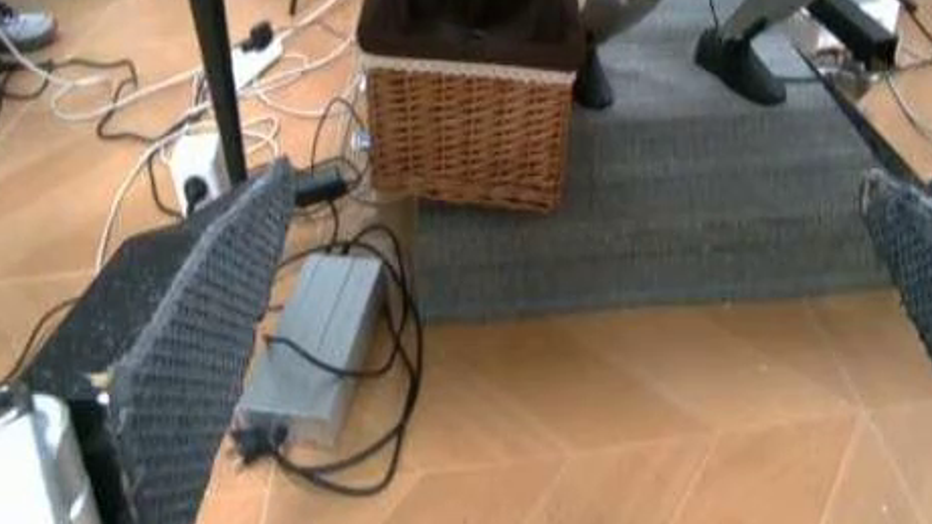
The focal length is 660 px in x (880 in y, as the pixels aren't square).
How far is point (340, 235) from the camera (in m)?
1.21
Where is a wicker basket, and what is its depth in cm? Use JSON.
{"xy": [463, 132], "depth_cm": 98.1}
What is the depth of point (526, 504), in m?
0.83
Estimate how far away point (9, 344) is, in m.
1.05
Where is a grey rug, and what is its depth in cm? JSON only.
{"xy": [706, 197], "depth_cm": 105.1}
